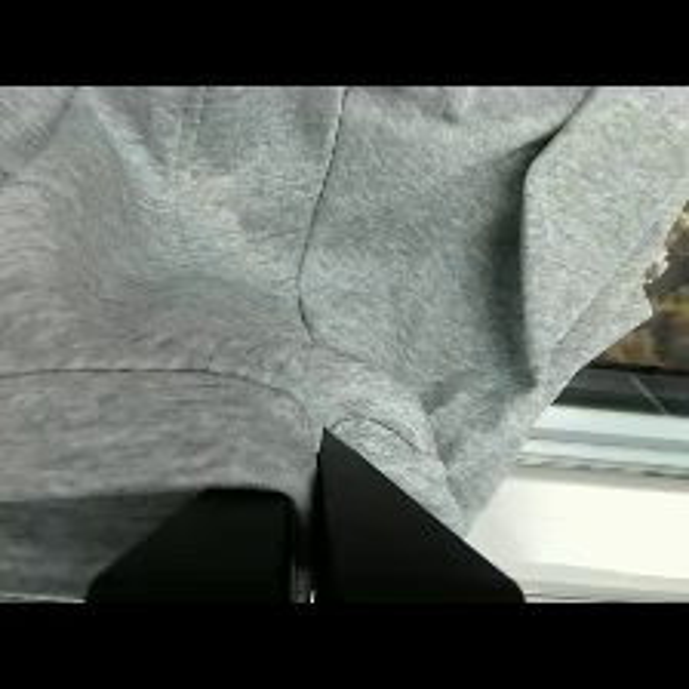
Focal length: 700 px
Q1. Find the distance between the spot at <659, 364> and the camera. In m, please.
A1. 0.375 m

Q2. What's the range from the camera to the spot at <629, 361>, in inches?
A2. 14.8 in

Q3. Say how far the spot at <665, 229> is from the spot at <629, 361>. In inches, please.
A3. 3.4 in

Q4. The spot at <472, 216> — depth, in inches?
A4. 12.2 in

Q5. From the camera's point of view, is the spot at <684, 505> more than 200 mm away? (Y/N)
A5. Y

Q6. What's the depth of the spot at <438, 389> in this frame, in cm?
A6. 33.2 cm

